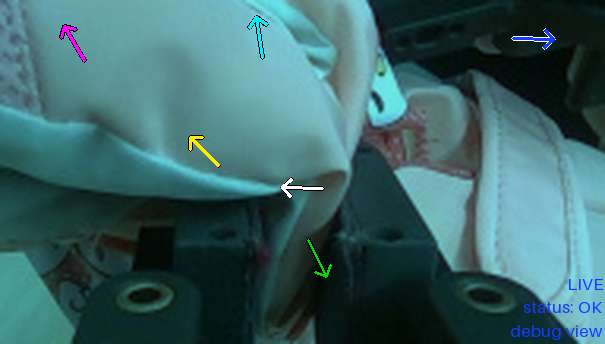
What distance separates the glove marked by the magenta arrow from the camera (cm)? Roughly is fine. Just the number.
7
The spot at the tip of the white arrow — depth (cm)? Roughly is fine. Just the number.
8
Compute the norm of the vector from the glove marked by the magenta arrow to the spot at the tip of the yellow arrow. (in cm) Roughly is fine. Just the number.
2
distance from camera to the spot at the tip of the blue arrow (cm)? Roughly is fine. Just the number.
13
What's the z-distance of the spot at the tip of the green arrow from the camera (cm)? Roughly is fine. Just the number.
9
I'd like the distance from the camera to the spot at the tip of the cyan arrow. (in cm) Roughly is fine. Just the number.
8
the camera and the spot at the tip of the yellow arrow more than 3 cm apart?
Yes.
